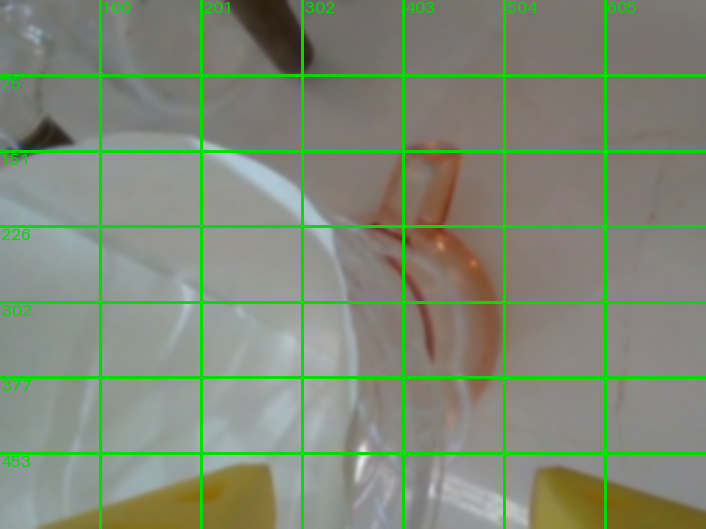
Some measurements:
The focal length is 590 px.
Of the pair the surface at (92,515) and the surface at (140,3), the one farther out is the surface at (140,3).
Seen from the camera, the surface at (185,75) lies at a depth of 31cm.
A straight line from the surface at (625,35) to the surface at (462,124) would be 8cm long.
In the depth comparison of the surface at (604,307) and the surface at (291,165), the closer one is the surface at (604,307).
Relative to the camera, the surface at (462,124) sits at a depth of 27cm.
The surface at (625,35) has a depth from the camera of 25cm.
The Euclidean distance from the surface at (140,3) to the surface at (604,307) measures 28cm.
